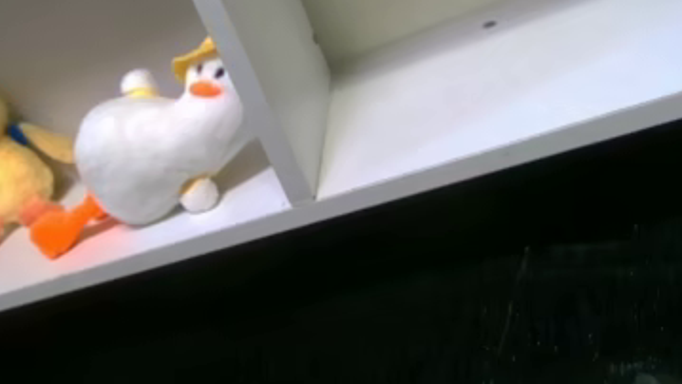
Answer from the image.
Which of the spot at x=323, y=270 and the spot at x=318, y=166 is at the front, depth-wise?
I'd say the spot at x=318, y=166.

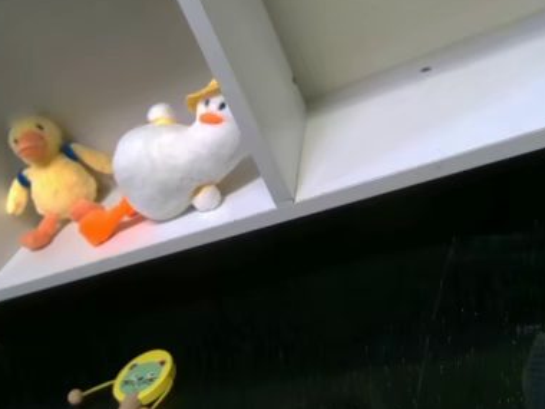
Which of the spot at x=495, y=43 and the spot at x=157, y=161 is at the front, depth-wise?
I'd say the spot at x=157, y=161.

